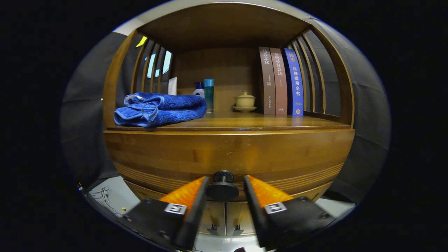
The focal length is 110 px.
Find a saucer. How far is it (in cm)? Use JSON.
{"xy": [245, 109], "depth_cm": 38.5}
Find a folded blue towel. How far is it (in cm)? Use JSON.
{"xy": [161, 108], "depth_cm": 16.8}
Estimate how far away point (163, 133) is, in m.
0.138
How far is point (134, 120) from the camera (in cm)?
14.7
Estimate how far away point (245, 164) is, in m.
0.137
